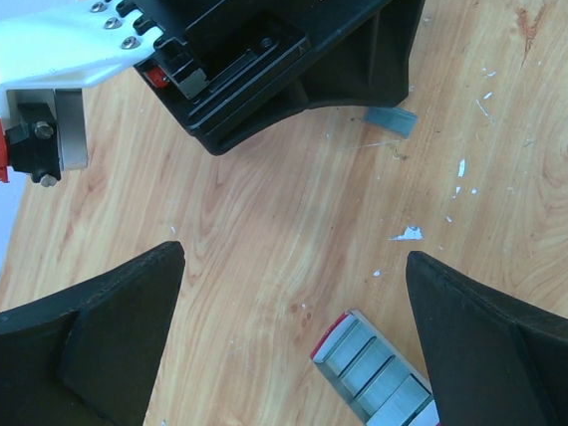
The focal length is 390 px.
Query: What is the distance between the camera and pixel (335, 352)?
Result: The depth is 0.214 m.
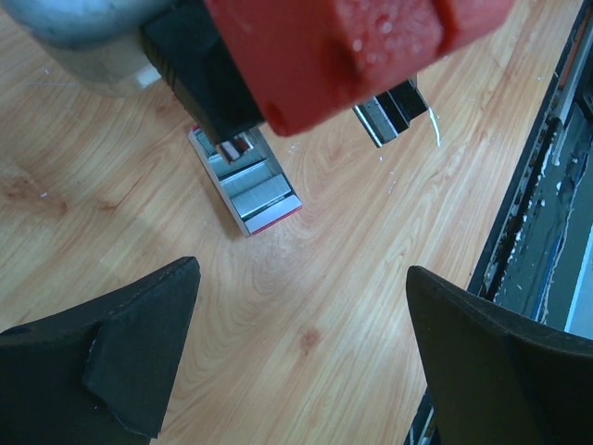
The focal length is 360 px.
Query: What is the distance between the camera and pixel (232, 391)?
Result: The depth is 0.205 m.
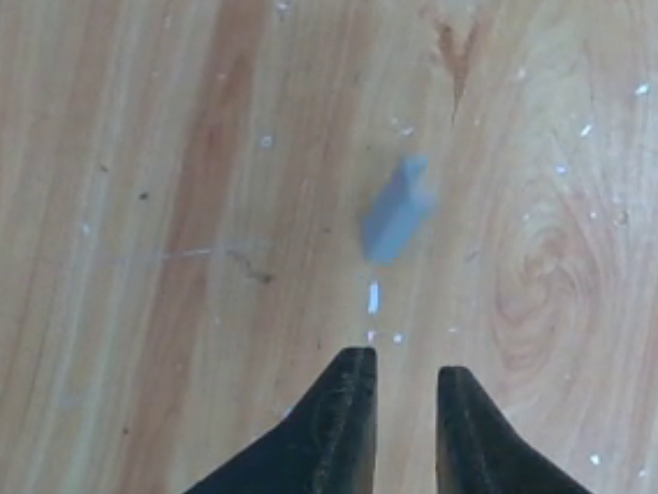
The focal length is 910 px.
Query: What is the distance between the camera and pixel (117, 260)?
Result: The depth is 0.261 m.
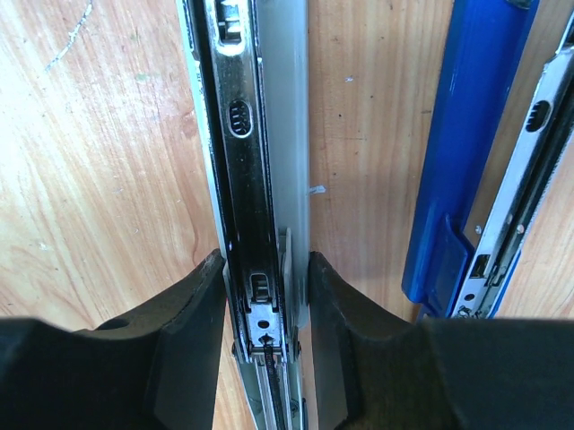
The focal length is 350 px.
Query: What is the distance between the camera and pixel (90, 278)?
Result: The depth is 0.156 m.
